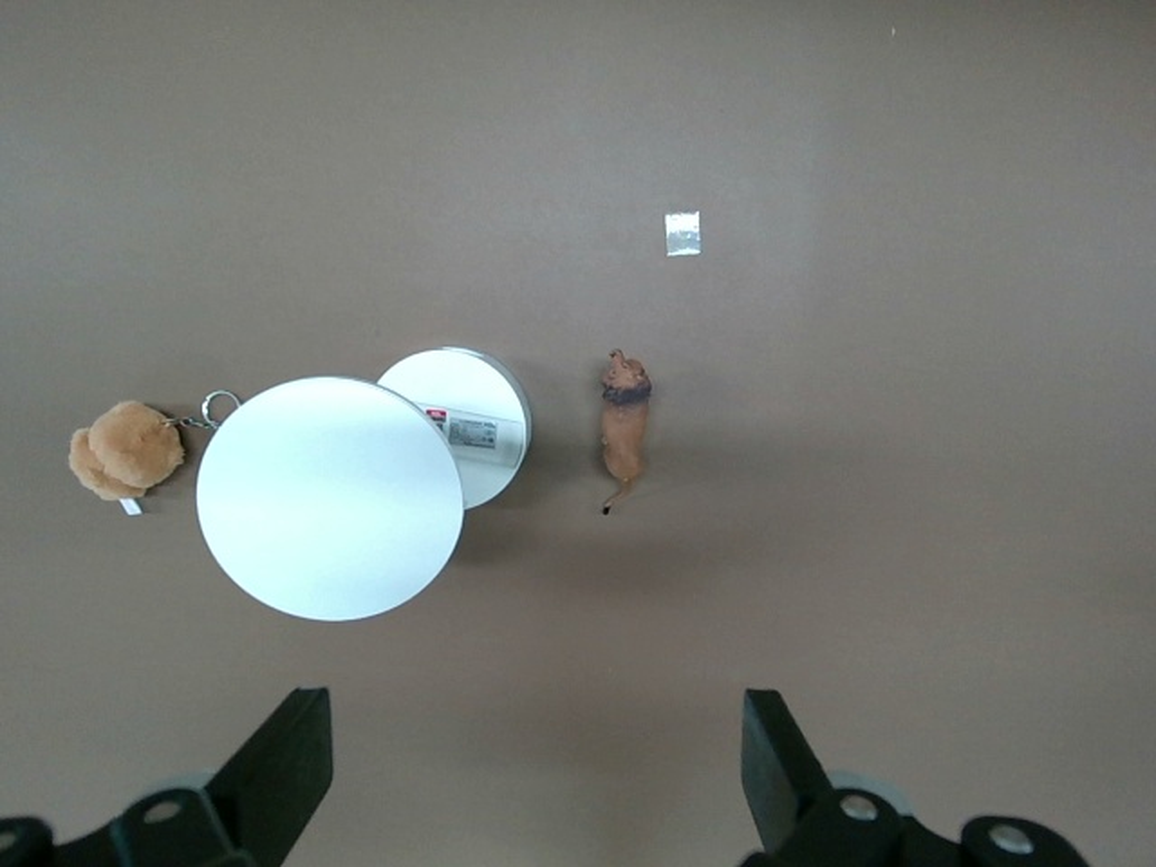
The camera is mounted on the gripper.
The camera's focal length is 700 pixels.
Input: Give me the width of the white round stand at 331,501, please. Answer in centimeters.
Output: 11.7 cm
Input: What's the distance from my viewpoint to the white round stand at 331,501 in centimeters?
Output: 31.7 cm
